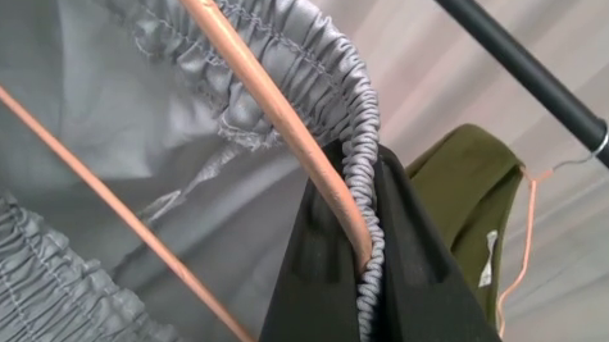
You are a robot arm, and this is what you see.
Seen from the camera, the surface at x=494, y=118 lies at a depth of 102.9 cm.
The surface at x=575, y=53 is at a depth of 87.7 cm.
The camera sees the surface at x=518, y=132 at a depth of 100.5 cm.
The range from the camera to the surface at x=364, y=44 is 118.8 cm.
As the crow flies, the surface at x=494, y=118 to the surface at x=453, y=42 is 22.0 cm.
The extra depth of the surface at x=549, y=338 over the surface at x=542, y=145 is 16.7 cm.
The distance from the camera to the surface at x=453, y=42 is 103.9 cm.
